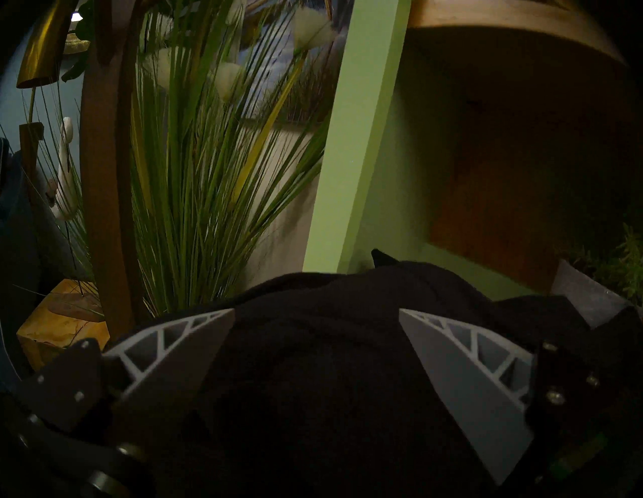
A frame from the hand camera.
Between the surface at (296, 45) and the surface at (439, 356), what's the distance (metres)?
~0.625 m

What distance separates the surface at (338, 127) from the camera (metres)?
~0.220 m

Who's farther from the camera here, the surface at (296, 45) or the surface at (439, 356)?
the surface at (296, 45)

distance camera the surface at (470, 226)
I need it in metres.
~0.382 m

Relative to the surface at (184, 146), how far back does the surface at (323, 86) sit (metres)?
~0.108 m

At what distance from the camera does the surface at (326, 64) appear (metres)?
~0.554 m

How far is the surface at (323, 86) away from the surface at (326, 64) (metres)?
~0.055 m

